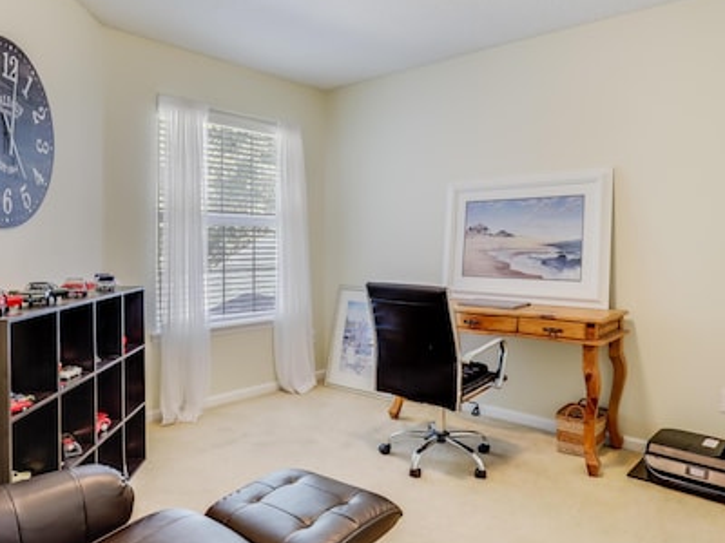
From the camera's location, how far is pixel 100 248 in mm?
3069

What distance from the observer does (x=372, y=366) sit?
13.8 ft

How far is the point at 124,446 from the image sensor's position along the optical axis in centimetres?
257

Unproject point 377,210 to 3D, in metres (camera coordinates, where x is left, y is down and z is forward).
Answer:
(-0.11, -0.51, 4.25)

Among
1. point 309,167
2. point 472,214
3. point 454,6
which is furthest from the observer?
point 309,167

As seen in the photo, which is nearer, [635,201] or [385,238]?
[635,201]

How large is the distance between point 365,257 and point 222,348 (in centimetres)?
139

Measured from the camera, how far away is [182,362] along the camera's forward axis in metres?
3.43

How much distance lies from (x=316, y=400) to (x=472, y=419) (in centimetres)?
115

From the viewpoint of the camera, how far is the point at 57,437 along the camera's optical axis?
1.93 metres

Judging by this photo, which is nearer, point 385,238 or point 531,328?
point 531,328

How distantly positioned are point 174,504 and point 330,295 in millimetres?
2448

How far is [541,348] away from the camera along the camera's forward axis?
350 centimetres

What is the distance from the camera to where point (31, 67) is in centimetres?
221

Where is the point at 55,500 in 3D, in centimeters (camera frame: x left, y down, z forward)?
(81, 60, 131)

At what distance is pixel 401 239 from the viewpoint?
4140 mm

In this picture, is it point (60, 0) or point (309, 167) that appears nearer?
point (60, 0)

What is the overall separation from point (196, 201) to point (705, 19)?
3138mm

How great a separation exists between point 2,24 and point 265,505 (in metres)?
2.20

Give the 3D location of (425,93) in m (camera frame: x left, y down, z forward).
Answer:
(-0.46, -1.37, 3.94)

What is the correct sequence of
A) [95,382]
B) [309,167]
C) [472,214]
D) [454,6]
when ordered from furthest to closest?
[309,167] → [472,214] → [454,6] → [95,382]

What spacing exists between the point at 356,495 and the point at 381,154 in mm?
3053

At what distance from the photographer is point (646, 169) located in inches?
122
